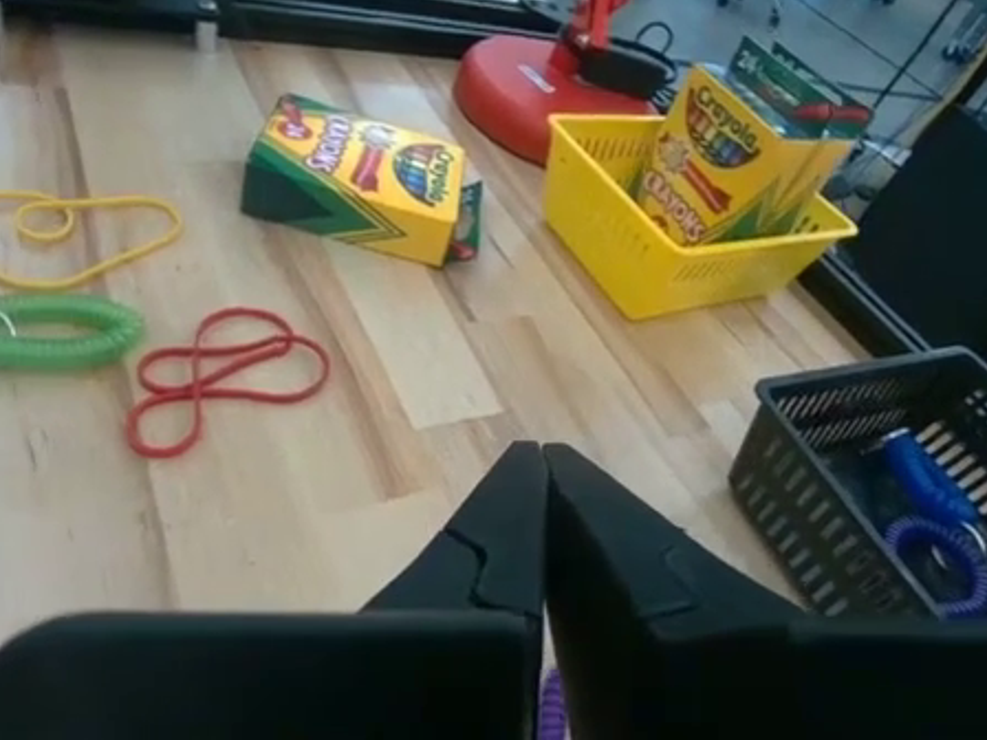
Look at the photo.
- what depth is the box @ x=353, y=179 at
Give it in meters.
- Somewhere near 0.327 meters.
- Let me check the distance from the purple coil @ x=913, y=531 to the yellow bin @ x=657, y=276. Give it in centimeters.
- roughly 15.6 centimeters
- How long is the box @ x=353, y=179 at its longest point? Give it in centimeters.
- Roughly 11.4 centimeters.
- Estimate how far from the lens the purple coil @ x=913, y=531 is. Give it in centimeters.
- It's 30.5 centimeters away.
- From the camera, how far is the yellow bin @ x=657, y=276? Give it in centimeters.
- About 33.8 centimeters from the camera.
